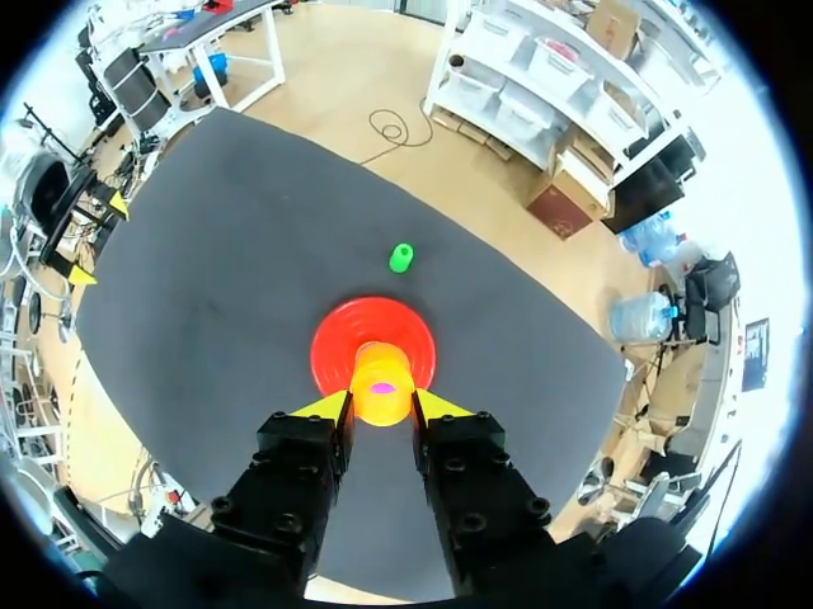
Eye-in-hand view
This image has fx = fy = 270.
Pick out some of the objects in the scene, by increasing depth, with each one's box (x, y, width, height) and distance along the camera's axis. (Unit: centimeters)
red plate: [310, 297, 126, 99]; 35.1 cm
green cylinder: [389, 242, 25, 32]; 35.3 cm
brown cardboard box: [556, 124, 60, 60]; 97.6 cm
clear plastic bin: [497, 84, 59, 57]; 104.2 cm
brown cardboard box: [527, 147, 88, 93]; 104.6 cm
clear plastic bin: [446, 71, 58, 41]; 113.0 cm
white storage shelf: [434, 86, 120, 84]; 123.9 cm
brown cardboard box: [485, 137, 29, 24]; 134.1 cm
brown cardboard box: [457, 121, 32, 24]; 135.1 cm
brown cardboard box: [432, 107, 30, 25]; 136.0 cm

